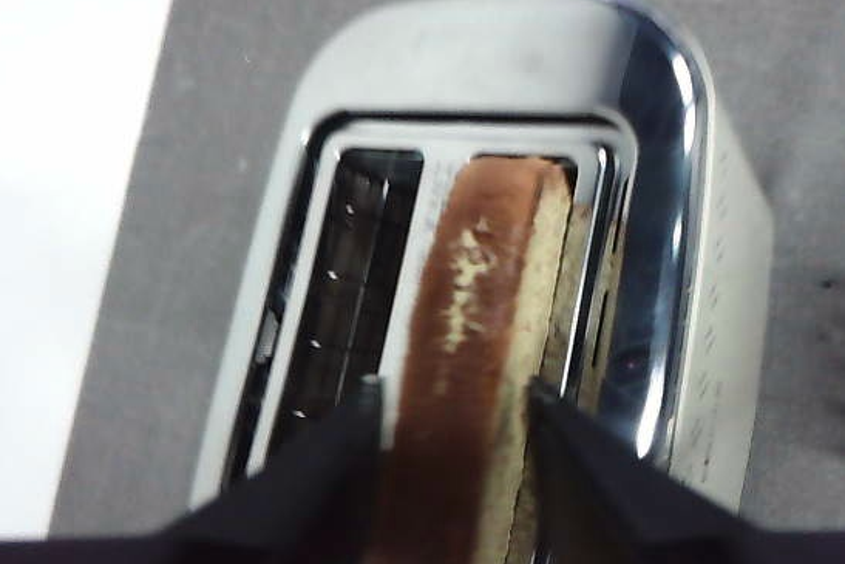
Drag the toaster horizontally toward the nearest side edge of the frame. Which of its sides is at the front, left or right? Answer: right
Pulling the toaster toward the side edge of the photo it's closest to: left or right? Answer: right
